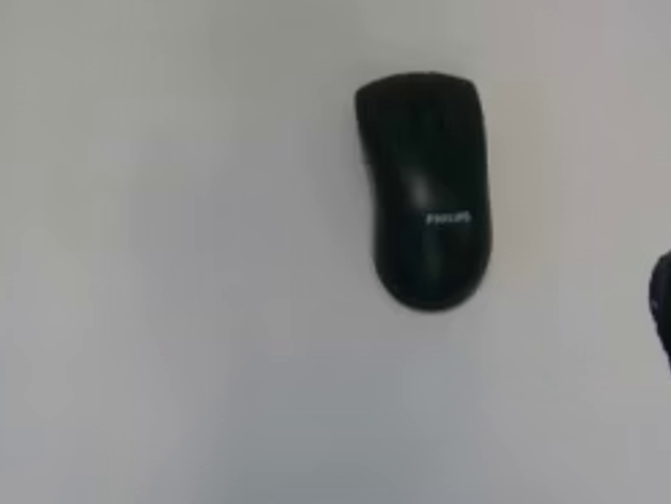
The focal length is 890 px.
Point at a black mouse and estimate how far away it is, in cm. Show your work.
Location: (417, 110)
Opposite edges: (414, 75), (444, 309)
Apparent span = √((444 − 414)² + (309 − 75)²) = 236 px
Physical span ≈ 10.7 cm
Distance = focal length × physical span ÷ apparent span = 890 × 10.7 ÷ 236 = 40.4 cm
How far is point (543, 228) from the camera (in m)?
0.430
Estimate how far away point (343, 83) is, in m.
0.430
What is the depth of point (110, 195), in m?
0.410
